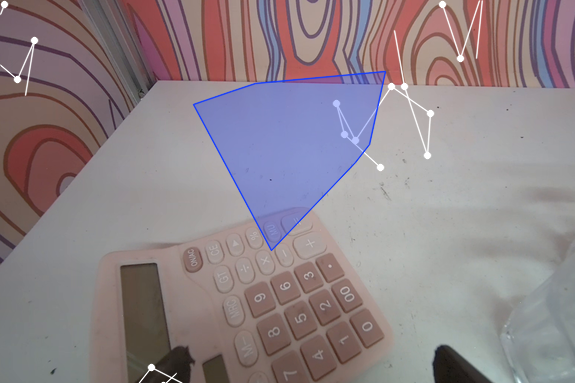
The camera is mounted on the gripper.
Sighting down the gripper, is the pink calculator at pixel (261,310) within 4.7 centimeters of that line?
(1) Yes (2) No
1
